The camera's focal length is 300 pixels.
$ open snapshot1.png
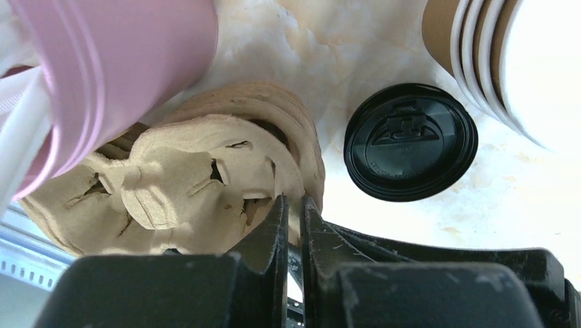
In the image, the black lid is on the right.
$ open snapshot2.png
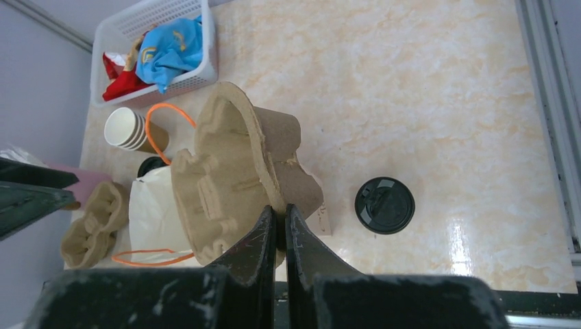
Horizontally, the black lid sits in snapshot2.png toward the right.
